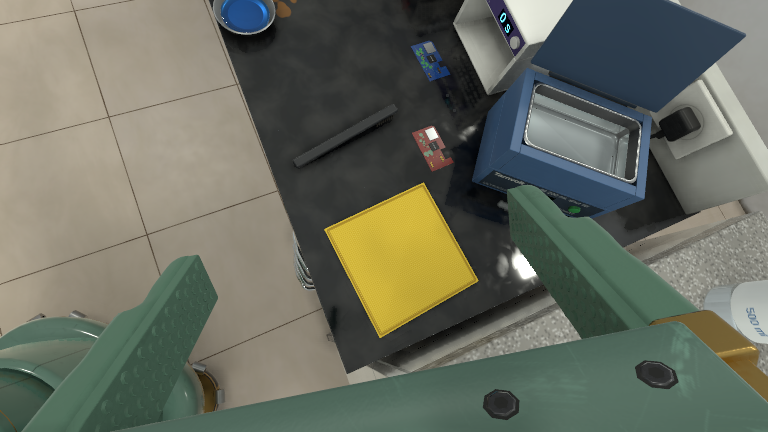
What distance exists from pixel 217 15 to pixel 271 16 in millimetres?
69

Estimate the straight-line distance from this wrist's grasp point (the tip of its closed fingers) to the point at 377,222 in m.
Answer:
0.39

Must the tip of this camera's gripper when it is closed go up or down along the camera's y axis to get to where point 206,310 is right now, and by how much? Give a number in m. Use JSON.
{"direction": "down", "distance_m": 0.022}

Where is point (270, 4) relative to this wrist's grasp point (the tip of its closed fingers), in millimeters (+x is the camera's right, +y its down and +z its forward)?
(-146, -301, 421)

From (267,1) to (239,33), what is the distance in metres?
0.07

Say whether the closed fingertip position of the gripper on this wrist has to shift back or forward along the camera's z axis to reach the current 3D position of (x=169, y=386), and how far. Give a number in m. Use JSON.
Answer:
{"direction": "back", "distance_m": 0.035}

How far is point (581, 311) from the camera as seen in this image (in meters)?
0.10

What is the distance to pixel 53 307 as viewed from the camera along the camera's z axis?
1.14 meters

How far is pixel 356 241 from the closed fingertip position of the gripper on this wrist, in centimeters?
37.9

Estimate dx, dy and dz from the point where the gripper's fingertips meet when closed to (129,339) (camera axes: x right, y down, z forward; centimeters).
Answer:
(-5.7, 2.2, -4.2)

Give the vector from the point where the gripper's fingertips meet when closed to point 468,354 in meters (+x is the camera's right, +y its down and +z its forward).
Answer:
(0.099, 0.135, 0.288)

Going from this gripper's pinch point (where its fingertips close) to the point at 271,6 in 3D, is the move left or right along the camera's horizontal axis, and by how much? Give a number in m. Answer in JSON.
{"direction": "left", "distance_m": 0.144}

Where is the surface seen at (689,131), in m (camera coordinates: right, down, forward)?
(0.412, -0.114, 0.564)

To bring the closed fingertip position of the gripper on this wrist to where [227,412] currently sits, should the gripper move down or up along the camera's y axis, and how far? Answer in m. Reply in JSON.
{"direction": "down", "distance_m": 0.020}

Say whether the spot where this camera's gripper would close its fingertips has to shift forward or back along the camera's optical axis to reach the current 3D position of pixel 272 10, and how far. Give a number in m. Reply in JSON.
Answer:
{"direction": "forward", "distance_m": 0.419}

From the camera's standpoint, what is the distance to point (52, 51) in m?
1.31

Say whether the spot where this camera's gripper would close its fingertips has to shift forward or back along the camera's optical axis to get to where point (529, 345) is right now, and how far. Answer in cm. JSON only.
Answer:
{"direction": "forward", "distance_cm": 30.4}

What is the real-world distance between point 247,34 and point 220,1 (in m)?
0.06

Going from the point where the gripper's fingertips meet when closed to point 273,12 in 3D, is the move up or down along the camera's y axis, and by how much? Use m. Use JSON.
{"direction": "up", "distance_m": 0.287}

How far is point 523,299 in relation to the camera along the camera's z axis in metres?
0.65
